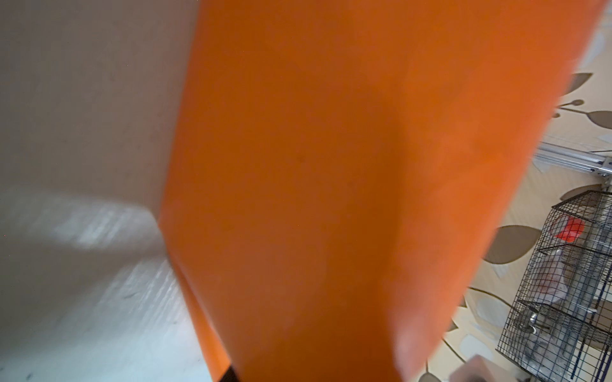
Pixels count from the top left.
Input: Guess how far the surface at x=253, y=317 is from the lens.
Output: Roughly 0.066 meters from the viewpoint.
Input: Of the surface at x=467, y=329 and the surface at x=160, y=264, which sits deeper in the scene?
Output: Farther: the surface at x=467, y=329
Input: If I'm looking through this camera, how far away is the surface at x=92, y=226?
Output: Approximately 0.063 meters.
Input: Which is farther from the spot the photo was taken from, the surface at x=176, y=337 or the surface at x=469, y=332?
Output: It's the surface at x=469, y=332.
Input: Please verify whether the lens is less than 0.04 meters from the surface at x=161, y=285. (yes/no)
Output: No
